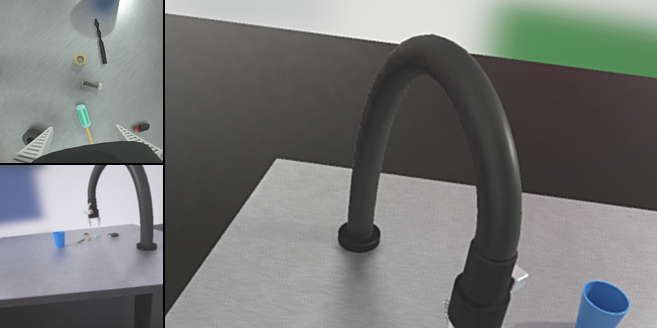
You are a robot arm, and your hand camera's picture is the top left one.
<question>Compute the norm of the vector from the plug @ [141, 128] to the nut @ [83, 56]. (Unit: centimetres) Leave out the unit.</question>
<answer>20.9</answer>
<question>Quick one: depth of the plug @ [141, 128], in centimetres? Leave out the unit.</question>
<answer>18.6</answer>
<question>How much is the distance from the surface at [131, 84] to the bolt @ [93, 85], in centimetres? Leave out the unit.</question>
<answer>8.1</answer>
<question>Report the depth value at the surface at [73, 55]. (Unit: centimetres) Leave out the unit.</question>
<answer>17.2</answer>
<question>camera to the screwdriver @ [84, 119] distance pls
(Unit: centimetres) Leave out the unit.</question>
<answer>16.9</answer>
<question>Estimate the distance between the camera and the nut @ [83, 56]. (Unit: centimetres) Leave out the unit.</question>
<answer>16.3</answer>
